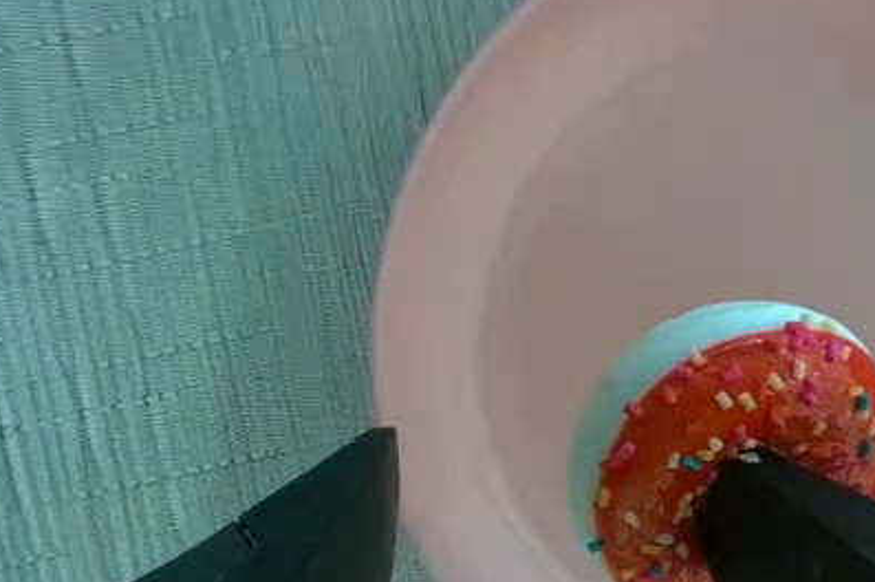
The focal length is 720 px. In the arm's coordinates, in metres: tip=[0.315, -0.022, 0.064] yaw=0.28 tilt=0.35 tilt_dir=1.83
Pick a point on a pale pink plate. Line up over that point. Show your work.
Pale pink plate: at (519, 239)
Spot straight below the gripper: (560, 466)
Error right in the image ≈ -0.004 m
Error up in the image ≈ 0.042 m
Image right, in the arm's axes = (cos(yaw), sin(yaw)) = (cos(0.28), sin(0.28)) = (0.961, 0.276)
Image up, in the arm's axes = (-sin(yaw), cos(yaw)) = (-0.276, 0.961)
Move = error right × image right + error up × image up = -0.004 × (0.961, 0.276) + 0.042 × (-0.276, 0.961) = (-0.015, 0.039) m
New position = tip + move = (0.315, -0.022) + (-0.015, 0.039) = (0.300, 0.017) m
Distance to move = √((-0.015)² + 0.039²) = 0.042 m
Already lined up (within 0.02 m)? 0.042 ≥ 0.02, so no
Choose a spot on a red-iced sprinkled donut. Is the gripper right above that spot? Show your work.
Red-iced sprinkled donut: at (697, 419)
Spot straight below the gripper: (560, 466)
Error right in the image ≈ 0.015 m
Error up in the image ≈ 0.009 m
Image right, in the arm's axes = (cos(yaw), sin(yaw)) = (cos(0.28), sin(0.28)) = (0.961, 0.276)
Image up, in the arm's axes = (-sin(yaw), cos(yaw)) = (-0.276, 0.961)
Move = error right × image right + error up × image up = 0.015 × (0.961, 0.276) + 0.009 × (-0.276, 0.961) = (0.012, 0.013) m
New position = tip + move = (0.315, -0.022) + (0.012, 0.013) = (0.327, -0.009) m
Distance to move = √(0.012² + 0.013²) = 0.018 m
Lined up (within 0.02 m)? 0.018 < 0.02, so yes
